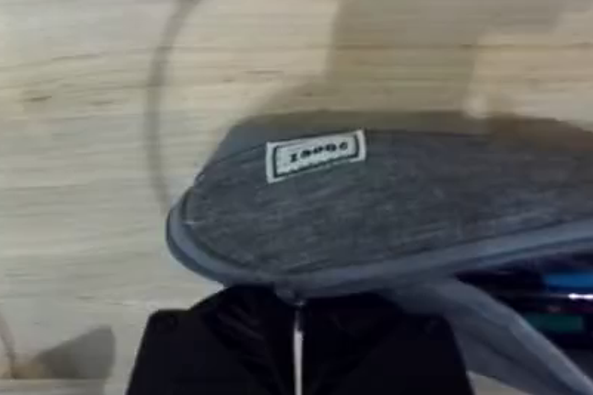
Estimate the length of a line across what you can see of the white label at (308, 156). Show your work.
Real span ~ 3.9 cm
Edges: (267, 163), (365, 148)
Apparent span = sqrt((365 - 267)**2 + (163 - 148)**2) = 99 px
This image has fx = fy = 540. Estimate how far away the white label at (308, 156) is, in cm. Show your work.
Distance from the camera = focal length * real span / apparent span = 540 * 3.9 / 99 = 21.3 cm
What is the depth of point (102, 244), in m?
0.265
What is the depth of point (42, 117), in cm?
24.7
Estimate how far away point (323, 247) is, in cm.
18.8
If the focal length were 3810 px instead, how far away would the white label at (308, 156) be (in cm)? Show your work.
Distance from the camera = focal length * real span / apparent span = 3810 * 3.9 / 99 = 150.1 cm
